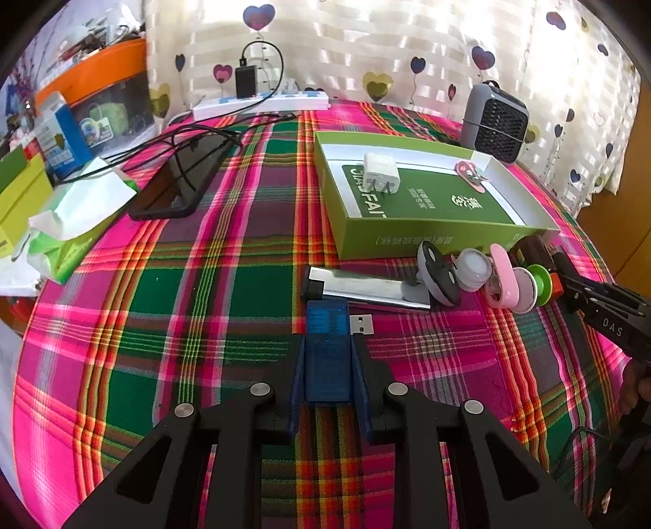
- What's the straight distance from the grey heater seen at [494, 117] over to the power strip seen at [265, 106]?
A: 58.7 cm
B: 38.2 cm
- B
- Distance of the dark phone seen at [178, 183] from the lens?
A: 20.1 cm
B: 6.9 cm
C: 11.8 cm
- A
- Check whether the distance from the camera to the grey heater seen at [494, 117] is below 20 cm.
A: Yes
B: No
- B
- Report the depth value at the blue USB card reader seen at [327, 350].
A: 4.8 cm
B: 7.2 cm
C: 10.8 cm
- C
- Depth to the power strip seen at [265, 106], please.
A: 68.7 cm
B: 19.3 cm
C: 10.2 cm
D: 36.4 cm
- D
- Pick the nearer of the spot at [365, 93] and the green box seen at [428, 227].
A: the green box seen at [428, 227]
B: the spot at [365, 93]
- A
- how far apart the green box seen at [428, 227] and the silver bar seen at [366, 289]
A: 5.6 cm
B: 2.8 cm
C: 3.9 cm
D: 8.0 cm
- A
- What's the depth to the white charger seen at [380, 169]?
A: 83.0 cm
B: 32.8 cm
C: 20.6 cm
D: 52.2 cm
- C
